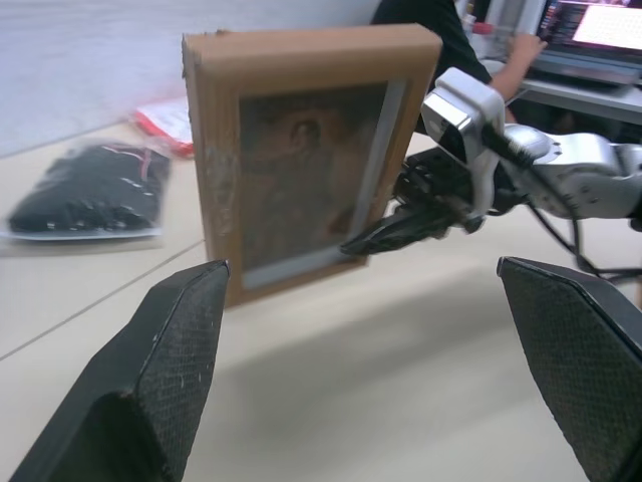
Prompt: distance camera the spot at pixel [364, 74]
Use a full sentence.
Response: In camera coordinates, the spot at pixel [364, 74] has a depth of 21.2 cm.

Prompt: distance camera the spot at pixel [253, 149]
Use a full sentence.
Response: In camera coordinates, the spot at pixel [253, 149] has a depth of 21.8 cm.

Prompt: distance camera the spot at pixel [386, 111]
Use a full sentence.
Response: In camera coordinates, the spot at pixel [386, 111] has a depth of 23.7 cm.

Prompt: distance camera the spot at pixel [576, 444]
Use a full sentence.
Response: In camera coordinates, the spot at pixel [576, 444] has a depth of 7.1 cm.

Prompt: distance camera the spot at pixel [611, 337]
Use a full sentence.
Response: In camera coordinates, the spot at pixel [611, 337] has a depth of 6.3 cm.

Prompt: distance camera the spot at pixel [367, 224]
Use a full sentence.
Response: In camera coordinates, the spot at pixel [367, 224] has a depth of 29.7 cm.

